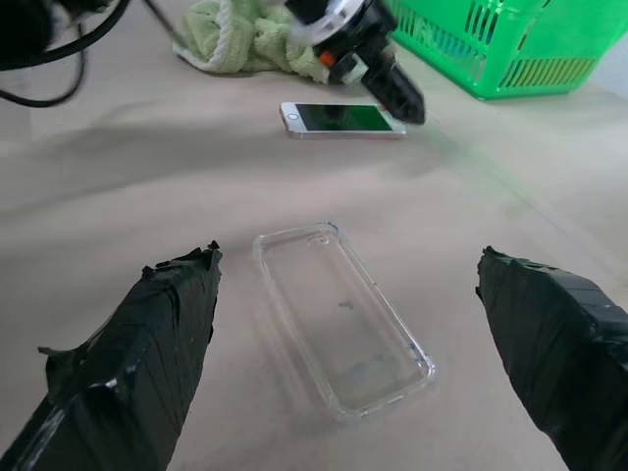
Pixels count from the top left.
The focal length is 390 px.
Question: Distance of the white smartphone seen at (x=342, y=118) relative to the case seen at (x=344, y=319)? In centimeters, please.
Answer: approximately 21.5 centimeters

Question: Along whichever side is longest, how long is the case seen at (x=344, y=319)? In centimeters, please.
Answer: approximately 11.9 centimeters

